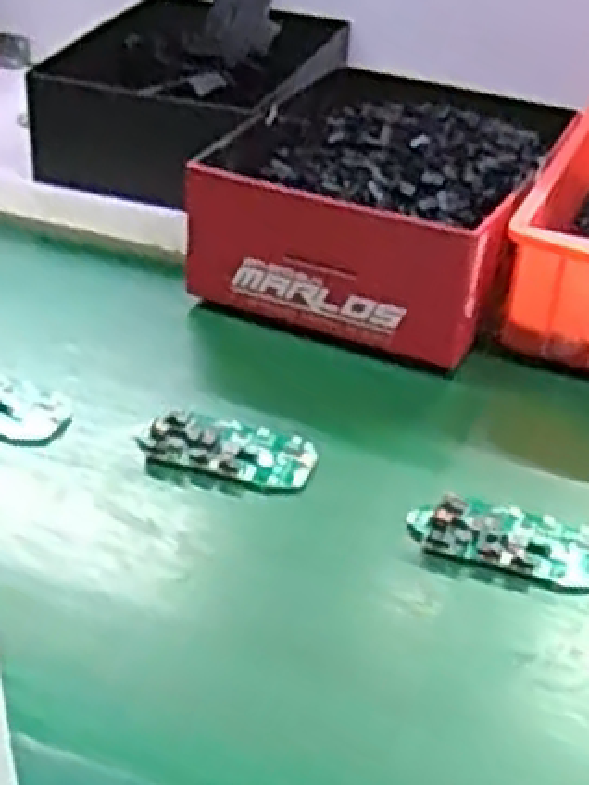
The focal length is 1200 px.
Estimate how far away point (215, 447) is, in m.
0.65
